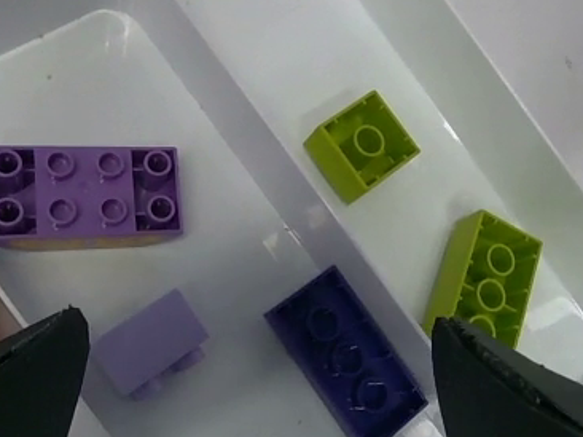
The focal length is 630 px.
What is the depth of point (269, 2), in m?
0.27
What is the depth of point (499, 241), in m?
0.26
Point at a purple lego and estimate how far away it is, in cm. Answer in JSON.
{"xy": [53, 198], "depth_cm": 19.9}
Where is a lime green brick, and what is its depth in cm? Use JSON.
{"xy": [360, 144], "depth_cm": 25.7}
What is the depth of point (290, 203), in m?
0.24
